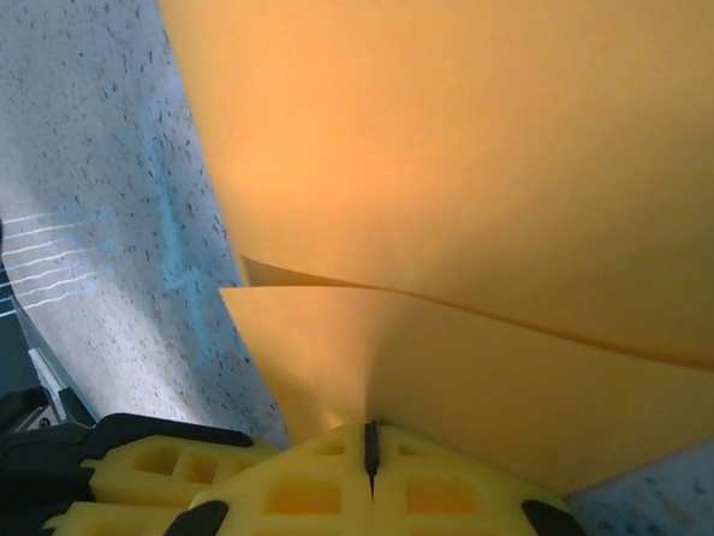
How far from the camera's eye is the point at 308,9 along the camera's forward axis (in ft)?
0.233

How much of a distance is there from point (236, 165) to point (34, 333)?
54.4 centimetres

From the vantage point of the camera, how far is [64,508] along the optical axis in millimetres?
97

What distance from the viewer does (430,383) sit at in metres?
0.078

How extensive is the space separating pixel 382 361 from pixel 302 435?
0.045 metres

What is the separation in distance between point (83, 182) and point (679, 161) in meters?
0.206

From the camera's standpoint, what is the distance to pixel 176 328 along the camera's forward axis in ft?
0.540

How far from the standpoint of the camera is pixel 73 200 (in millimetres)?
212

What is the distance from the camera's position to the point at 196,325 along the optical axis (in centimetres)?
14.9

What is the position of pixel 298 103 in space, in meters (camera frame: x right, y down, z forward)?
(-0.010, -0.027, 0.079)

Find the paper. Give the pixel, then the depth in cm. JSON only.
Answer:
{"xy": [486, 162], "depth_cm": 5.8}

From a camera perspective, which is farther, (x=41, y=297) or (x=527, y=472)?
(x=41, y=297)

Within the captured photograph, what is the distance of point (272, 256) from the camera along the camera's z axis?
101 millimetres

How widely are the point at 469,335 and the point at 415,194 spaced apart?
22mm

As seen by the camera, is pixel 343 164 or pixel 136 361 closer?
pixel 343 164

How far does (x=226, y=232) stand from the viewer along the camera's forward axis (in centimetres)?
11.4

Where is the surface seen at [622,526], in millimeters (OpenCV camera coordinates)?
(35, 34, 60)

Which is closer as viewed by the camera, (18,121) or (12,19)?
(12,19)
